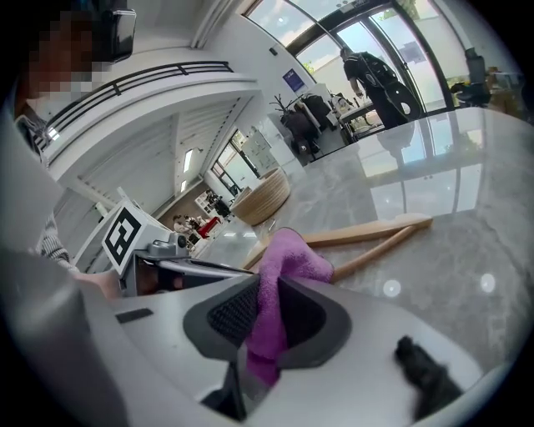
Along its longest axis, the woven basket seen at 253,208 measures 0.194 m.
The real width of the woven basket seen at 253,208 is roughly 0.085 m.
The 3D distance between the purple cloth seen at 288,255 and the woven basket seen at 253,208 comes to 0.261 m.
